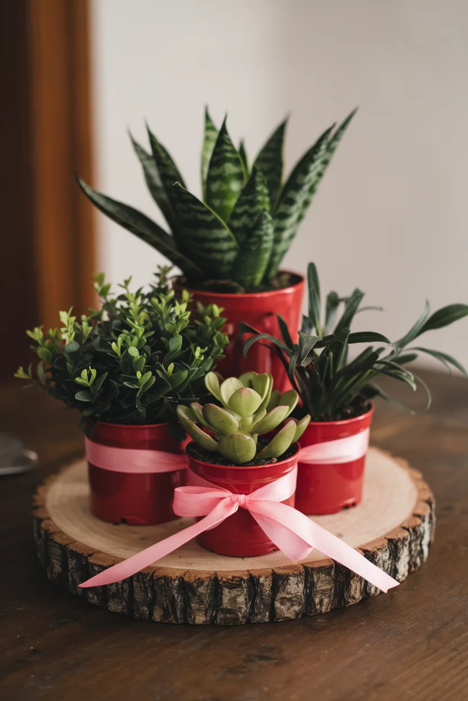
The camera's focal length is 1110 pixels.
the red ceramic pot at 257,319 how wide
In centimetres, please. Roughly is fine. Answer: My estimate is 10 cm.
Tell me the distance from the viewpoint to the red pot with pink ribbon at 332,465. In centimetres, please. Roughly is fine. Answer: It's 81 cm away.
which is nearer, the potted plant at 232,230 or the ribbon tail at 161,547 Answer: The ribbon tail is the nearer one.
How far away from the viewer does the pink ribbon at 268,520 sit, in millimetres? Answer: The camera is 743 mm from the pink ribbon at 268,520.
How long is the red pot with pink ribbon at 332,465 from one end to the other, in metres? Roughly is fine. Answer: Roughly 0.09 m.
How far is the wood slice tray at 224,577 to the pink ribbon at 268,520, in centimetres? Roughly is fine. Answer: It comes to 5 cm.
